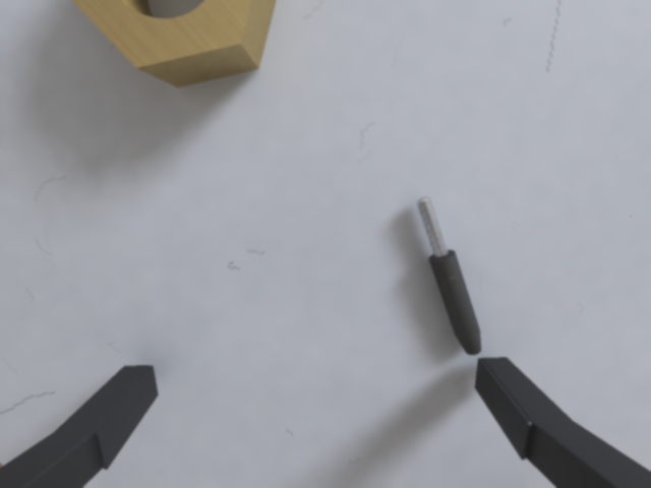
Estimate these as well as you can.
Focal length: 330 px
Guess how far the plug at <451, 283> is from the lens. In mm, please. 94 mm.
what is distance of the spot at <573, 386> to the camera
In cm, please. 11.2 cm.
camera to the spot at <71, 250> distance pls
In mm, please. 99 mm.
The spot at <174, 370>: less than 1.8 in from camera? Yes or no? No.
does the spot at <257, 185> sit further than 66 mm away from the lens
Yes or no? Yes.
